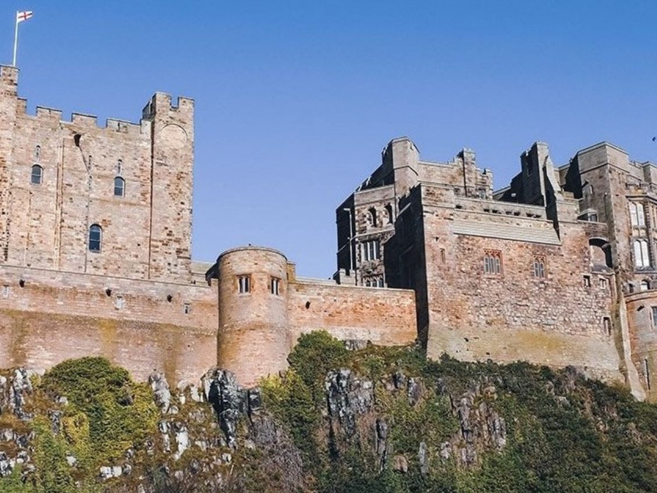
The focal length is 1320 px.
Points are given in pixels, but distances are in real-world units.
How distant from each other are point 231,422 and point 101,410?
589cm

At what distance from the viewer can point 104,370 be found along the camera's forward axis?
59.7 m

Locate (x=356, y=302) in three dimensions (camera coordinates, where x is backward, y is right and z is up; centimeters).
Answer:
(-6723, 141, -285)

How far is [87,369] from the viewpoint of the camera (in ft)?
195

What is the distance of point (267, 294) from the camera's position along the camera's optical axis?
63.4 m

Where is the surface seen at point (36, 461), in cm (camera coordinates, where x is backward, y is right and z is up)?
(-5481, -1211, -892)

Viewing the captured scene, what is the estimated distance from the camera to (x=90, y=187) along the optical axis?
68.6 metres

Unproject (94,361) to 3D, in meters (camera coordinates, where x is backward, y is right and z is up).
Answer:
(-59.95, -10.61, -5.22)

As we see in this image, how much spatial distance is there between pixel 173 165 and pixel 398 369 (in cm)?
1713

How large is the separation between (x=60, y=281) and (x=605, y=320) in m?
29.0

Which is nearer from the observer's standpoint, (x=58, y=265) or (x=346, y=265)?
(x=58, y=265)

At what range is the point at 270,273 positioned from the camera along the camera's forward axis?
6379 centimetres

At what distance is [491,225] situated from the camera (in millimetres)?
70699

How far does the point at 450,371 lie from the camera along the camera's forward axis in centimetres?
6441

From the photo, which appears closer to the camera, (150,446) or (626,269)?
(150,446)

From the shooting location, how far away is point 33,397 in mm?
57794

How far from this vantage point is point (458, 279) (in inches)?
2691

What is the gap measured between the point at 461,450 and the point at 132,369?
15.7m

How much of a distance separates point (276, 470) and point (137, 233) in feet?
54.1

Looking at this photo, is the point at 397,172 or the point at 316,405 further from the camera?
the point at 397,172

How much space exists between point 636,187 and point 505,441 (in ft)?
65.4
